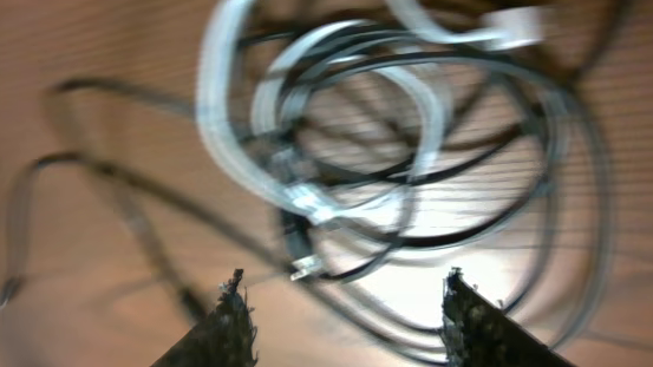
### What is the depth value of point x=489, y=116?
Around 16.7 centimeters.

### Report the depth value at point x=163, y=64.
Maybe 20.5 centimeters.

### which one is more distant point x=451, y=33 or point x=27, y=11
Point x=27, y=11 is further away.

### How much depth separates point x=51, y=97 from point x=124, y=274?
Point x=124, y=274 is 4.8 centimeters farther back.

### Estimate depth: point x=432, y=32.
Approximately 16.1 centimeters.

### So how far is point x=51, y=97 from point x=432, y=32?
Roughly 22.8 centimeters.

